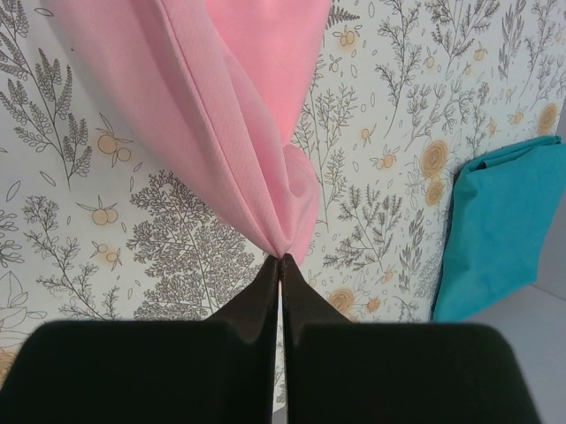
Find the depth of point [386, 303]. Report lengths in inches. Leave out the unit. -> 16
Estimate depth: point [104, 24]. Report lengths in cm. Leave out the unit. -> 16
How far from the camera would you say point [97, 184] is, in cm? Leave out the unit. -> 22
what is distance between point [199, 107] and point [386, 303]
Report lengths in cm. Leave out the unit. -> 34
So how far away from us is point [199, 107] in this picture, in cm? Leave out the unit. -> 14
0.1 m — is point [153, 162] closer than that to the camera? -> no
